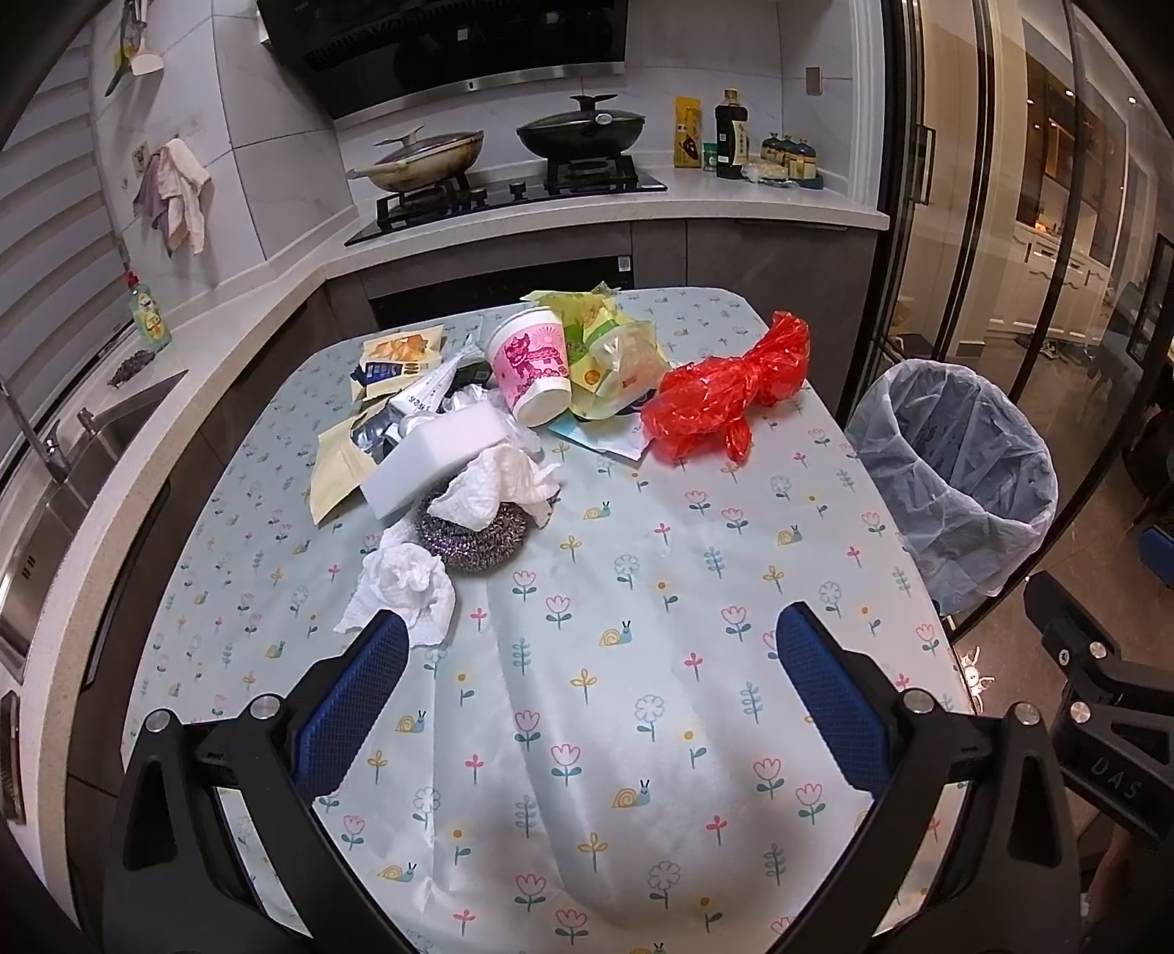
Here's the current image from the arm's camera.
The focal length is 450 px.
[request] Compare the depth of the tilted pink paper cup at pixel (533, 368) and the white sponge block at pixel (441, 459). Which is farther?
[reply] Depth comparison of the tilted pink paper cup at pixel (533, 368) and the white sponge block at pixel (441, 459): the farther is the tilted pink paper cup.
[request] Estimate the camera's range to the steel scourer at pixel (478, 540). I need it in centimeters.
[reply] The estimated depth of the steel scourer at pixel (478, 540) from the camera is 28.6 cm.
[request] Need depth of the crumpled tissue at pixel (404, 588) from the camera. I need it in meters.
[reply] The distance from the camera to the crumpled tissue at pixel (404, 588) is 0.264 m.
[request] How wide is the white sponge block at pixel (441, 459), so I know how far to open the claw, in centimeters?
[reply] The breadth of the white sponge block at pixel (441, 459) is about 3.7 cm.
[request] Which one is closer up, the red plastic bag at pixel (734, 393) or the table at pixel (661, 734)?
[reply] Between the red plastic bag at pixel (734, 393) and the table at pixel (661, 734), the one that comes first in depth is the table.
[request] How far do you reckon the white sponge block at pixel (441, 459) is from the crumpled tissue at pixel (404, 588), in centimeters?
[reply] The white sponge block at pixel (441, 459) and the crumpled tissue at pixel (404, 588) sit about 8.6 cm from each other.
